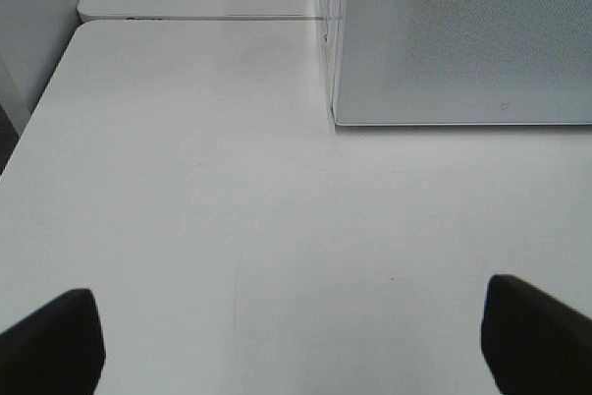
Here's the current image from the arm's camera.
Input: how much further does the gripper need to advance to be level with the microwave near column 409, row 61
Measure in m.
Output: Around 0.391 m.
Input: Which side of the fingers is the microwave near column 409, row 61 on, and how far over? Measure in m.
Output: Right by 0.118 m.
